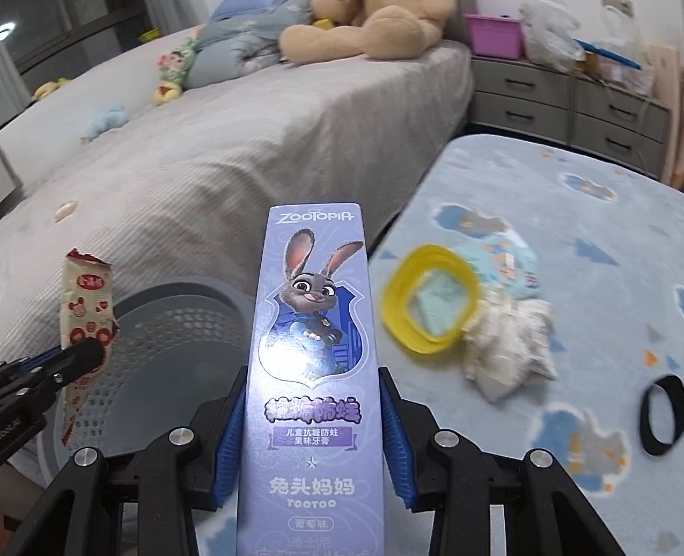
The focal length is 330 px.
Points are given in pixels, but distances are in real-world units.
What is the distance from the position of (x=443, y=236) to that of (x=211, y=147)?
1.259 feet

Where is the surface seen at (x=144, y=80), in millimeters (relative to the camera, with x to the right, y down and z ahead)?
(-1079, -1140, 1367)

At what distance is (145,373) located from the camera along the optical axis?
0.353 metres

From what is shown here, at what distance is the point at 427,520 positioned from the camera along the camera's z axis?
148 millimetres

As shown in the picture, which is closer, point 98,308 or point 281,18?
point 98,308

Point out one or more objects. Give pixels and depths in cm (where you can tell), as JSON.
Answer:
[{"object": "yellow lid", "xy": [431, 302], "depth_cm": 24.5}, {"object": "black band", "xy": [663, 416]}, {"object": "blue packet", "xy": [507, 260], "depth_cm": 24.1}, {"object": "table", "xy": [609, 265]}]

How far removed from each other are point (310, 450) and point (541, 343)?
16.3cm

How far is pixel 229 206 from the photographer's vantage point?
0.463m

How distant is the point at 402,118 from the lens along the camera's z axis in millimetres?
792

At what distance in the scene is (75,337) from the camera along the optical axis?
0.461 ft

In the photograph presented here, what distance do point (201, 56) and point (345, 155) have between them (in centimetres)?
124.9

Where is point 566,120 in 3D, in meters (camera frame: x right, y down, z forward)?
(0.968, -0.673, 1.041)

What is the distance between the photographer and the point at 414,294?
0.257 meters

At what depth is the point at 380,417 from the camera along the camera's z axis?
0.095 metres

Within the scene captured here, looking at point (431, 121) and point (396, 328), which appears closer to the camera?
point (396, 328)

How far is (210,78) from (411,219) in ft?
4.806

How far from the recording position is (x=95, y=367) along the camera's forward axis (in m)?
0.147

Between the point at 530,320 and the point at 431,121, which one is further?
the point at 431,121
